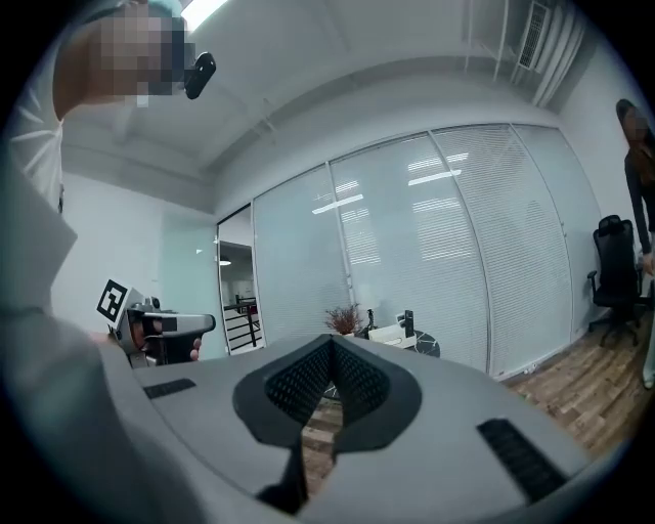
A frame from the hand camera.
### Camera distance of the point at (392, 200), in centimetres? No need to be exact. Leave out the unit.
117

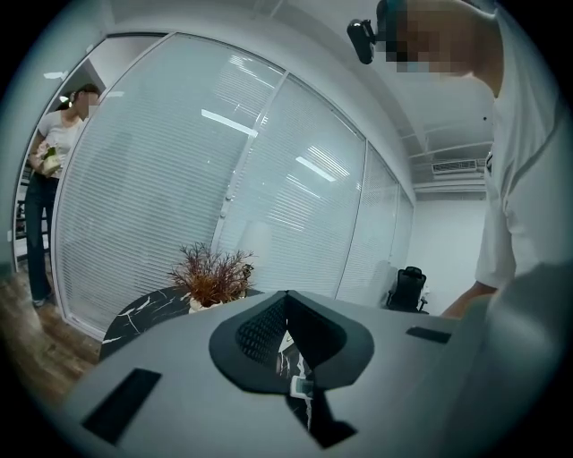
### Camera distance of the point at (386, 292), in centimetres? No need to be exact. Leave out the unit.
175

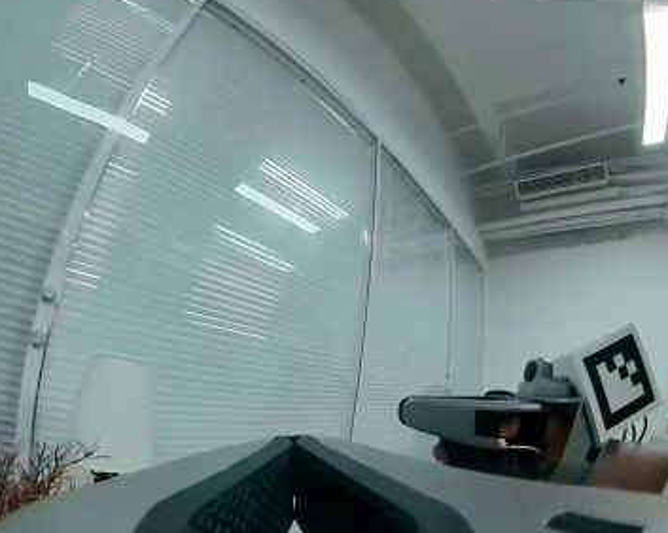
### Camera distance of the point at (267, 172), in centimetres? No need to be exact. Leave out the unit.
91

